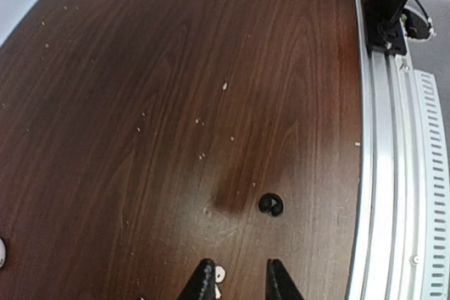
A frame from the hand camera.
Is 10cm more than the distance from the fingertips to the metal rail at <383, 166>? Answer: nope
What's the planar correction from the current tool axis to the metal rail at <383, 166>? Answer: 17.2cm to the right, 8.8cm down
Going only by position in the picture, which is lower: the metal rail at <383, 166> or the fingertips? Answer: the fingertips
